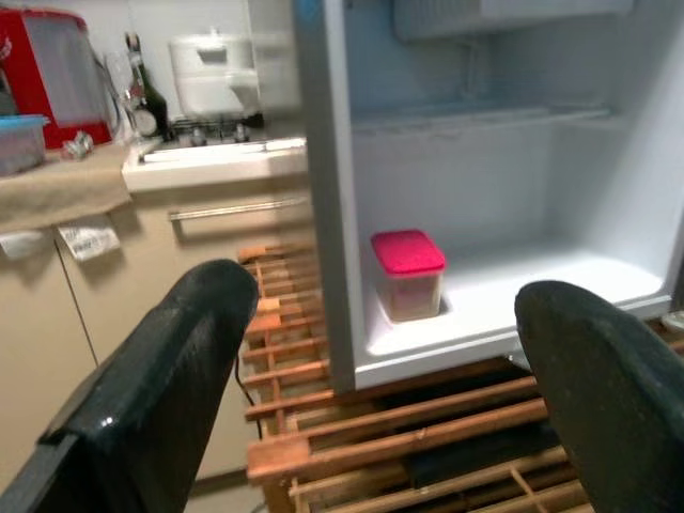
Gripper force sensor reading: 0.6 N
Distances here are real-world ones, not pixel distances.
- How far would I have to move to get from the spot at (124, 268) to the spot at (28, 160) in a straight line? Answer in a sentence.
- I get 23.4 cm.
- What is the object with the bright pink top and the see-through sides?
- It is a small lidded container.
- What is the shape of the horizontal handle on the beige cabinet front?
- A long, thin, straight bar
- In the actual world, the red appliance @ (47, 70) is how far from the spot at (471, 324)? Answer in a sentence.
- I get 96.4 cm.
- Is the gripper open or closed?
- The gripper is open.
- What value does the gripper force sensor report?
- 0.6 N
